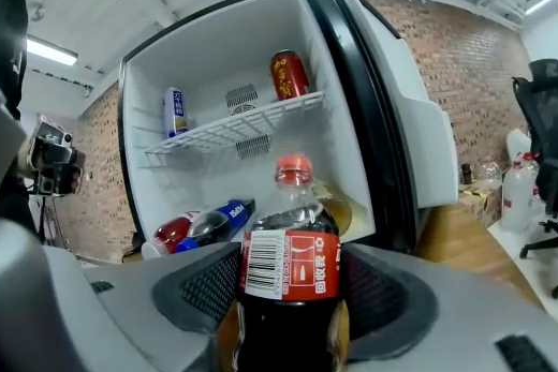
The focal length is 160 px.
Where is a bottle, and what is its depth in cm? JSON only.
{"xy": [171, 234], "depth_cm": 22.2}
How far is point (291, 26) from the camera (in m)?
0.29
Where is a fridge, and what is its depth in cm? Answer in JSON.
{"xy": [378, 131], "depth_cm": 19.3}
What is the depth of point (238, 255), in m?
0.08
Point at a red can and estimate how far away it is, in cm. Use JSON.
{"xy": [290, 77], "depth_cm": 28.9}
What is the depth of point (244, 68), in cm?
40.6
